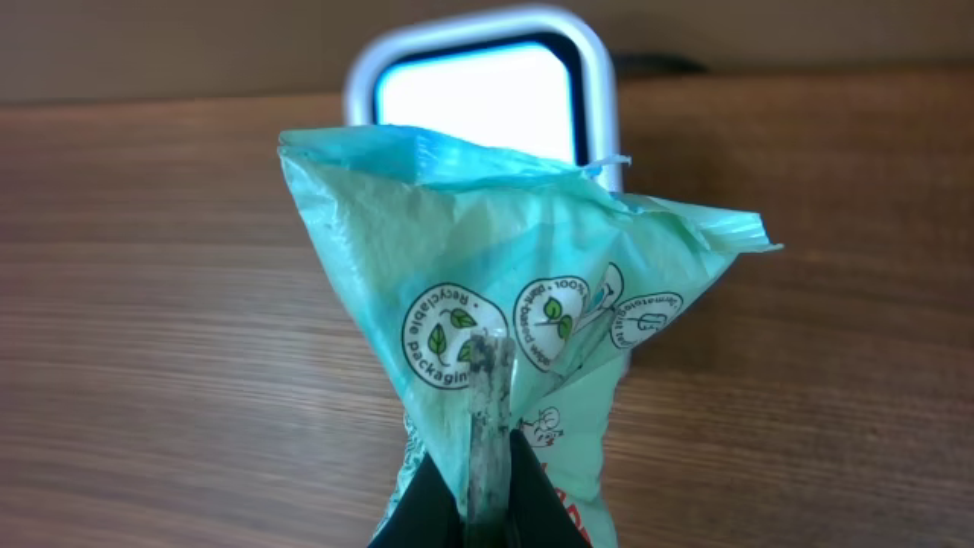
How far should the fingers shift up or down, in the wrist frame, to be in line with the green glove package located at (475, 238)? Round it. Answer in a sentence. -> To line the gripper up with the green glove package located at (475, 238) in its own frame, it must move 4 cm up.
How far should the fingers shift up or down, in the wrist frame, to be in line with the printed label located at (448, 311)? Round it. Answer in a sentence. -> To line the gripper up with the printed label located at (448, 311) in its own frame, it must move 3 cm up.
